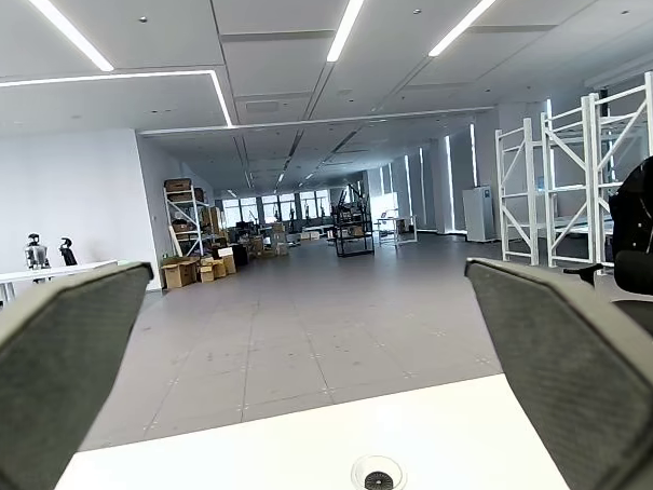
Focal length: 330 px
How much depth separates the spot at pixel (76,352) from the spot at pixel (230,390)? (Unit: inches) ~69.7 in.
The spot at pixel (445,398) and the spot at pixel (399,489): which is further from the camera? The spot at pixel (445,398).
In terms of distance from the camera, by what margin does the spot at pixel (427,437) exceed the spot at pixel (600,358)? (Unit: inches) ~13.4 in.
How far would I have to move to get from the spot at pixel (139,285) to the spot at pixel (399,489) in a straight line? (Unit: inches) ~14.2 in.
